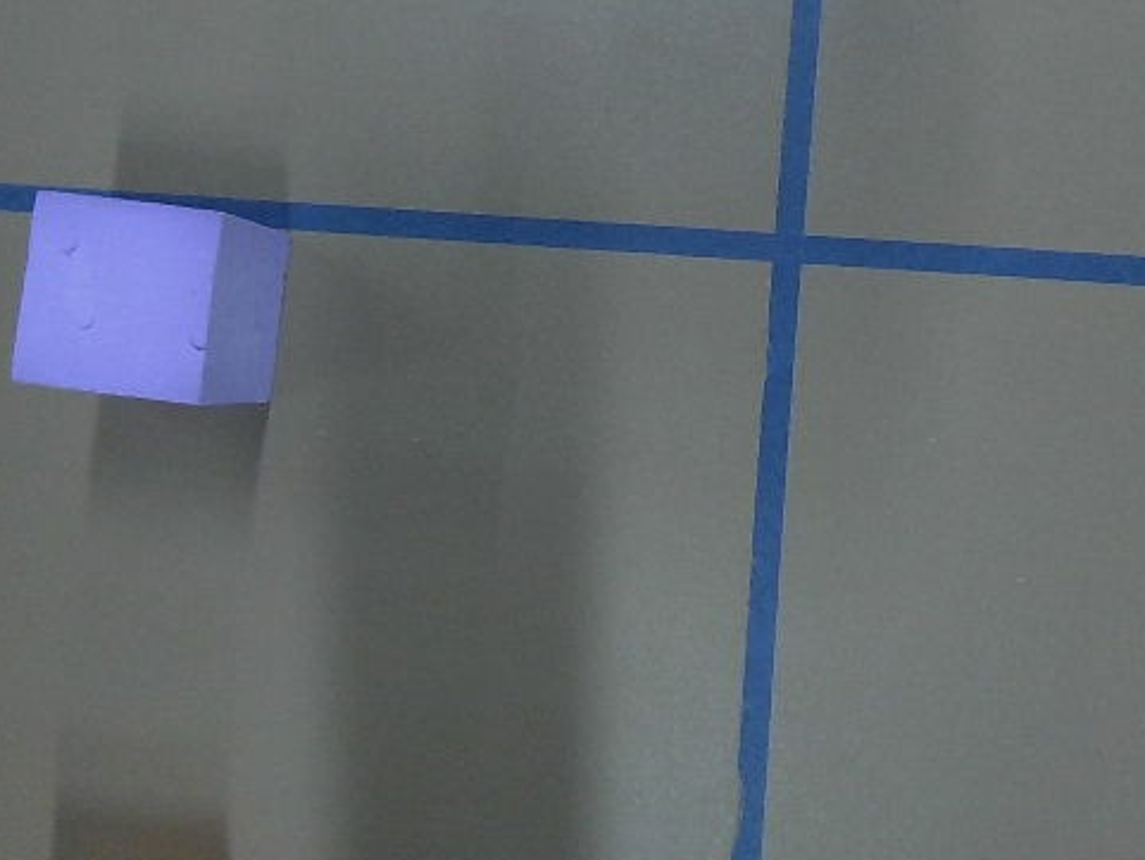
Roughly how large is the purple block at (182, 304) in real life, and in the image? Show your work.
Physical size ≈ 8.0 cm
Opposite edges: (24, 285), (279, 317)
Size in the image = √((279 − 24)² + (317 − 285)²) = 257 px
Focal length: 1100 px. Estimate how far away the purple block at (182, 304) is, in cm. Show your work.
Distance = focal length × physical size ÷ size in the image = 1100 × 8.0 ÷ 257 = 34.2 cm
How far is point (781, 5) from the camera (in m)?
0.390
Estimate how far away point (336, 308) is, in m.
0.397
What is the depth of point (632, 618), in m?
0.385
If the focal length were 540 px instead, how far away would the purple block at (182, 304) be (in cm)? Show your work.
Distance = focal length × physical size ÷ size in the image = 540 × 8.0 ÷ 257 = 16.8 cm
